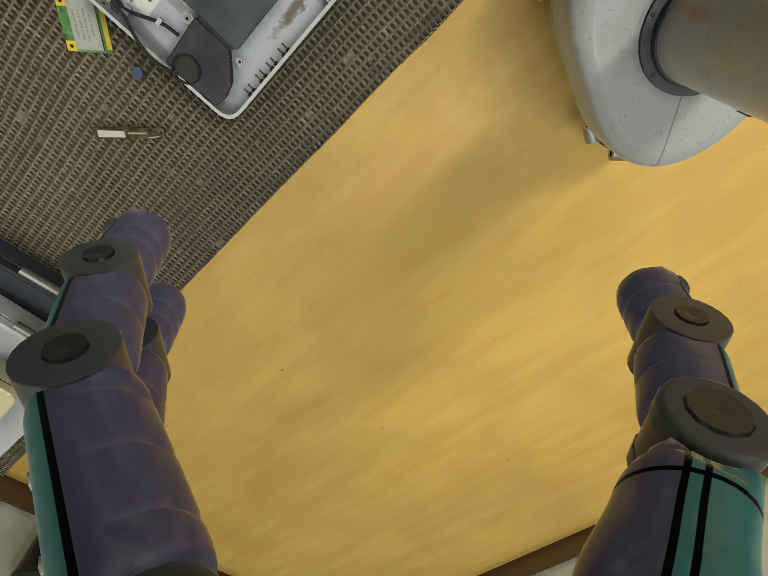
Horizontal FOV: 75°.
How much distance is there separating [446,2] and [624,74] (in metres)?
0.617

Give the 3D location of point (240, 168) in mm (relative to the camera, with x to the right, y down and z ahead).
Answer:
(-99, -83, 344)

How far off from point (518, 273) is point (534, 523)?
117.3 centimetres

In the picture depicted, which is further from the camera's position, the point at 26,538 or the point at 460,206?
the point at 26,538

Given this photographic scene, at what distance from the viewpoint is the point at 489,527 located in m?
1.949

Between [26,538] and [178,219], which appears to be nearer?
[178,219]

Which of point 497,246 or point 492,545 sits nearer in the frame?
point 497,246

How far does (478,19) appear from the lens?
3.160 feet

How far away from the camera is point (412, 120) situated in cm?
107.2

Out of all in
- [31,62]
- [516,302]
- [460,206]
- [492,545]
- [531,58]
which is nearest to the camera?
[31,62]

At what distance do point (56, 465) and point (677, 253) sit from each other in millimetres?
1434

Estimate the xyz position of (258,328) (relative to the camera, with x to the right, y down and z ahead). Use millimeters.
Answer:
(-353, 114, 1399)

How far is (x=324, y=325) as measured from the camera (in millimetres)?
1390

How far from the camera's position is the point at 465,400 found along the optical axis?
1.553 meters

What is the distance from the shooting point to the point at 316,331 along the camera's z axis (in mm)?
1403

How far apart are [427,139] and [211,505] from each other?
1584mm

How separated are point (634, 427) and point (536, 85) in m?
1.164

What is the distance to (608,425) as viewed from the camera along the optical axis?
161.1 cm

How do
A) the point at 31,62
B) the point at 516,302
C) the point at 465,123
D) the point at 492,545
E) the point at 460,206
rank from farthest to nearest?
the point at 492,545, the point at 516,302, the point at 460,206, the point at 465,123, the point at 31,62

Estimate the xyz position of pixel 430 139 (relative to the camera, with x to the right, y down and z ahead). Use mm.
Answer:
(102, -327, 1095)

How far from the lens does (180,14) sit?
11.10 inches

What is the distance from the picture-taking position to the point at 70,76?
0.311 metres

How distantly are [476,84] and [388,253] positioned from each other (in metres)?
0.443
